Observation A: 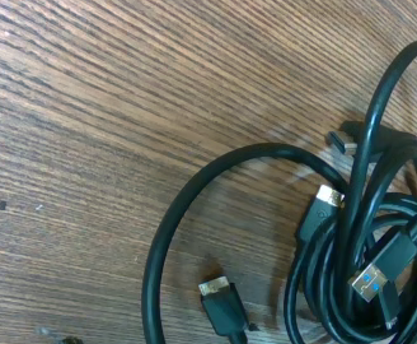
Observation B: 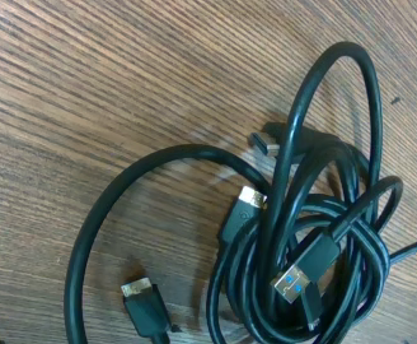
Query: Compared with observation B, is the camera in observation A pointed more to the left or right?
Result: left
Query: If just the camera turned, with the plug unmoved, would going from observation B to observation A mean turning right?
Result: no
